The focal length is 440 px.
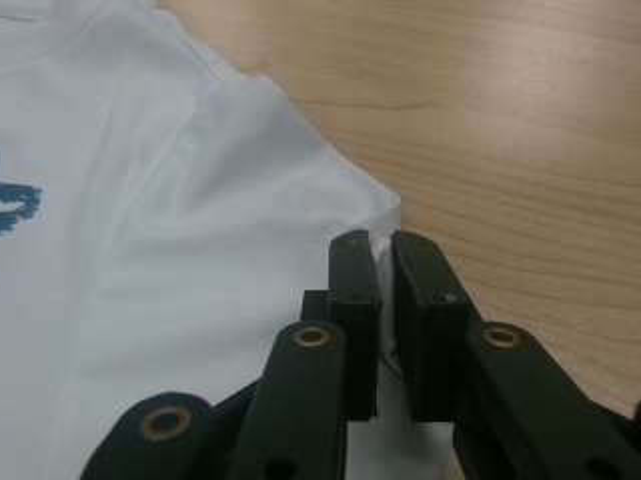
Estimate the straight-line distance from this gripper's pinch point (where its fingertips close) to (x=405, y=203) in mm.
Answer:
27

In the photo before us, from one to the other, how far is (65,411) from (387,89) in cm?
13.7

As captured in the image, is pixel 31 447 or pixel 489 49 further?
pixel 489 49

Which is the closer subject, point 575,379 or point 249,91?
point 575,379

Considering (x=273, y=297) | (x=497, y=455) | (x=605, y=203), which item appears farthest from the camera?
(x=605, y=203)

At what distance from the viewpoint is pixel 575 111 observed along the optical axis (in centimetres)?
14.4

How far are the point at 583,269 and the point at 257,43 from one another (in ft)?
0.466

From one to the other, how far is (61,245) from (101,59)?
84 mm

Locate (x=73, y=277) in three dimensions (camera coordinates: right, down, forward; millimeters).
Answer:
(-70, 11, 127)

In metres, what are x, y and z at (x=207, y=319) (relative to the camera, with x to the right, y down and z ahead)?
(-0.024, 0.017, 0.096)

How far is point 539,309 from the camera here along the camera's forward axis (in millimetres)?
111

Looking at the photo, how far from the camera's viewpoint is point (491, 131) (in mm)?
142

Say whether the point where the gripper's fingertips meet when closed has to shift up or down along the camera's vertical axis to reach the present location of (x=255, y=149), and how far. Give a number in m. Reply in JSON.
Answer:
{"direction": "up", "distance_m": 0.033}

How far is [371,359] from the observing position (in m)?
0.074

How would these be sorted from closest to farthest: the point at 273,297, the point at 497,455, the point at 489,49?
the point at 497,455
the point at 273,297
the point at 489,49

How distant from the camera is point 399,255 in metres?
0.087

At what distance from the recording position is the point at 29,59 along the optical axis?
178 millimetres

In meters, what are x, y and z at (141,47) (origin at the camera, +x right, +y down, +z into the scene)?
(-0.071, -0.077, 0.177)

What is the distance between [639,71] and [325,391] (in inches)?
6.70

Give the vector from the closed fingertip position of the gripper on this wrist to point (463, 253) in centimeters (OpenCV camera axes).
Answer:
(2.6, -0.3, 0.9)

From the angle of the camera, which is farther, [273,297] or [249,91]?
[249,91]

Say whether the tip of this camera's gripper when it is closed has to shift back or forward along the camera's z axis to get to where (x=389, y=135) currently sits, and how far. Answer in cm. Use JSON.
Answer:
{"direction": "forward", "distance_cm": 3.3}

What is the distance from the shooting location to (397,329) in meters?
0.087

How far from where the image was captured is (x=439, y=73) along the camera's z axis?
15.8 centimetres

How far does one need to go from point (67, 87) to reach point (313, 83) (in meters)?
0.093

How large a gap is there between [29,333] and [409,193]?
11.3 cm

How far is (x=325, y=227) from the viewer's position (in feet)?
0.353
